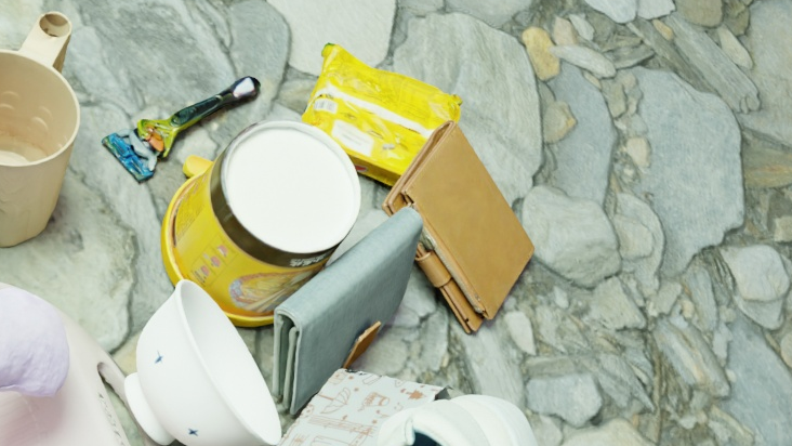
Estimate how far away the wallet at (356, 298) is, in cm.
67.3
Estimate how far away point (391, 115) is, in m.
0.777
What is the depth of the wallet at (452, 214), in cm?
76.2
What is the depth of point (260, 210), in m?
0.607
